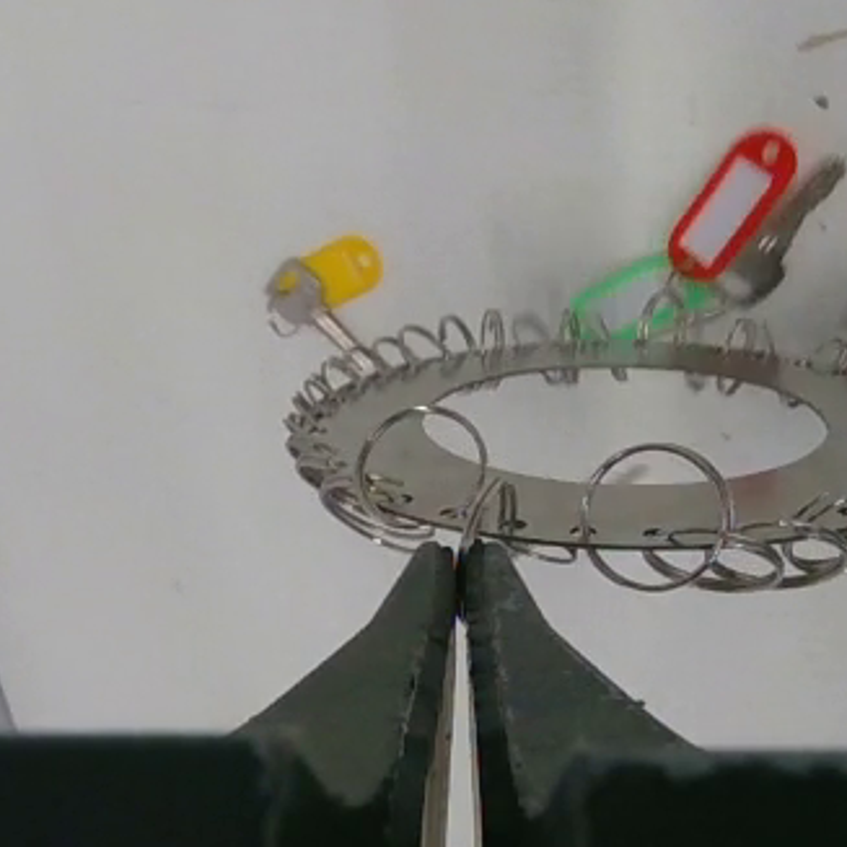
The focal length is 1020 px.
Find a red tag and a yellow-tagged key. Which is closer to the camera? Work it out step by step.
Red tag: pixel (752, 182), depth ~ 29.8 cm
Yellow-tagged key: pixel (348, 265), depth ~ 37.7 cm
Compare the depths: 29.8 < 37.7
Answer: red tag
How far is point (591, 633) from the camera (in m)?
0.403
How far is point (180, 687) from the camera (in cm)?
55.2
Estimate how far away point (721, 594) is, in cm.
36.8
